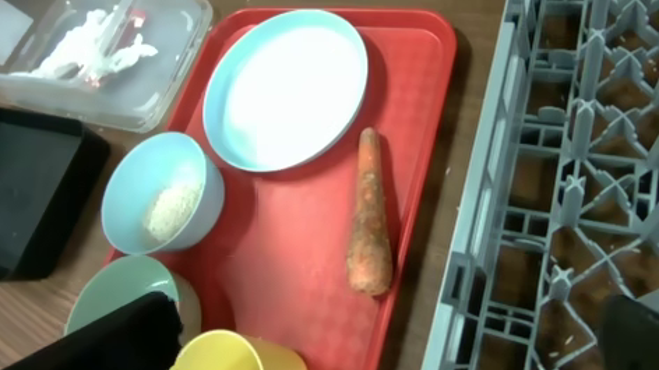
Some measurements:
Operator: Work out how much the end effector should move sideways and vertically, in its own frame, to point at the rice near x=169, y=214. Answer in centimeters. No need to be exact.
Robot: Left: 22 cm, down: 18 cm.
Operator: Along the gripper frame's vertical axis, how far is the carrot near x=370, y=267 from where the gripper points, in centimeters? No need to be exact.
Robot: Down: 15 cm.
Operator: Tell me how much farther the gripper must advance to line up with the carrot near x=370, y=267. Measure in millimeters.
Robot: Approximately 198 mm.
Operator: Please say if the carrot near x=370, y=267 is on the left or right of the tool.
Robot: Left.
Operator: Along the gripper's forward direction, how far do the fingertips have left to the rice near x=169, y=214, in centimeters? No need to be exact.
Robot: Approximately 31 cm.
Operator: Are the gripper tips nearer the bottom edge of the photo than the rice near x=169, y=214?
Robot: Yes.
